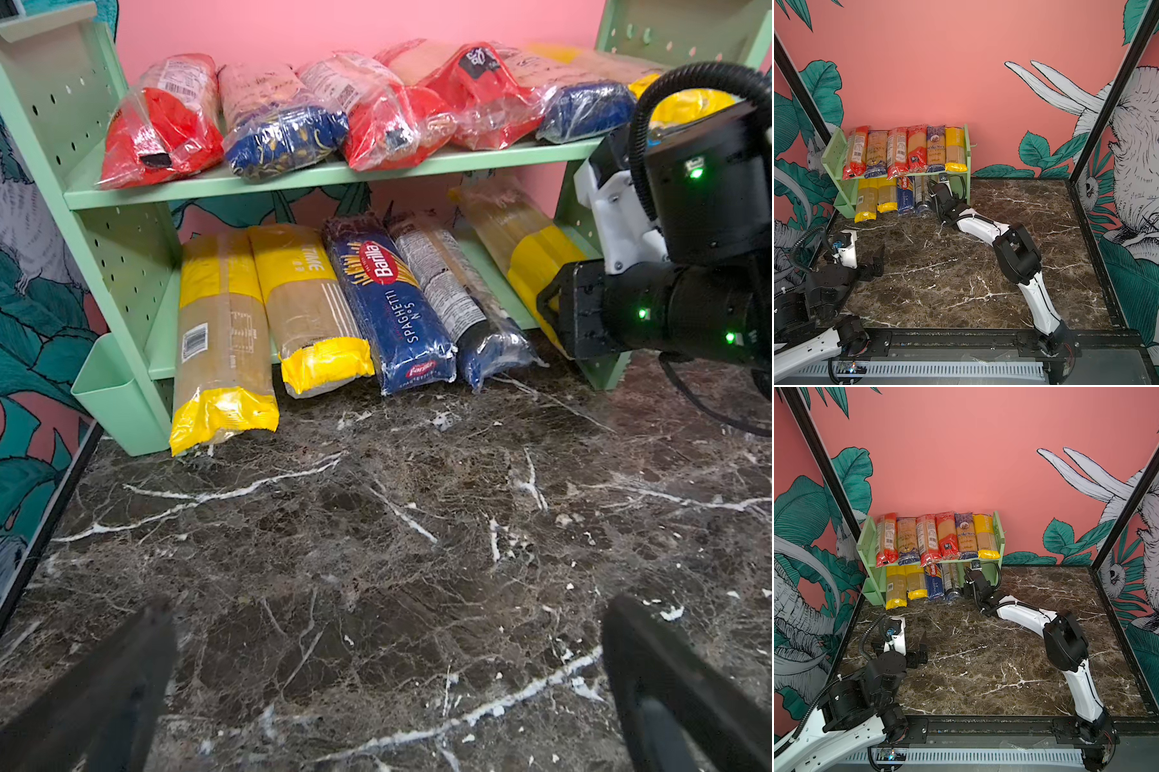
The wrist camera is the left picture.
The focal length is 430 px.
- How far should the end effector advance along its axis to be level with the dark-blue Barilla pack @ x=392, y=308? Answer in m. Leave out the unit.
= 0.301
- What left-right shift would put the TCP in line with the dark-blue Barilla pack @ x=392, y=308? Answer in m.
= right by 0.010
